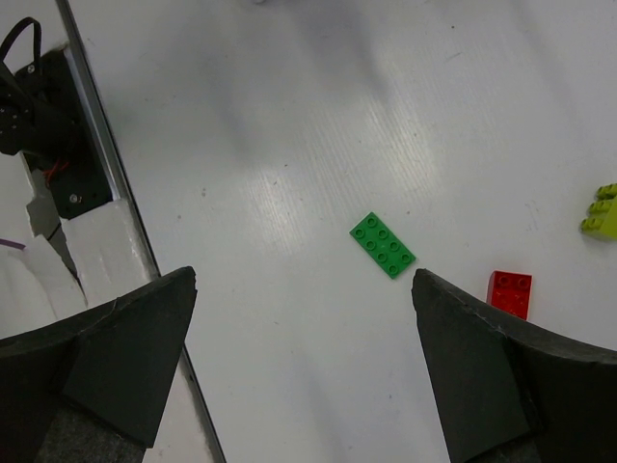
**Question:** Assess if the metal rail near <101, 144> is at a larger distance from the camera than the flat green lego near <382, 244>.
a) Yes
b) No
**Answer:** a

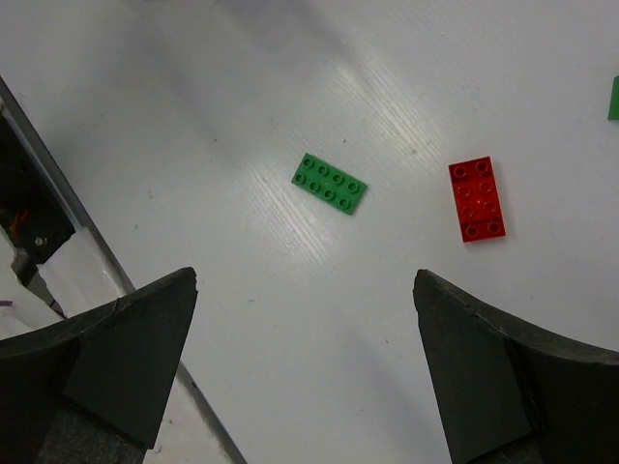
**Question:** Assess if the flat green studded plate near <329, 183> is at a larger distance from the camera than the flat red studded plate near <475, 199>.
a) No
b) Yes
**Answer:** b

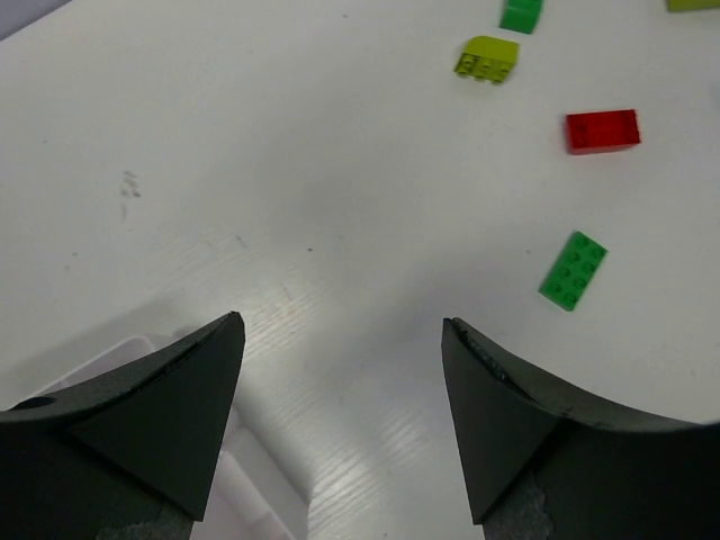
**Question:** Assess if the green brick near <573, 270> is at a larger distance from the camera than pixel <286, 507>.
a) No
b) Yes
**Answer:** b

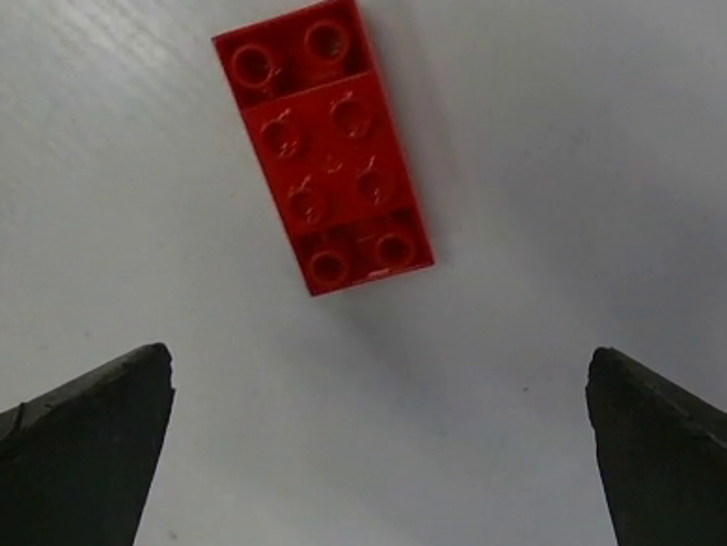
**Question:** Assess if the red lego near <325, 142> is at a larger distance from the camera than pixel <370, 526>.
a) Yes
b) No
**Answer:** b

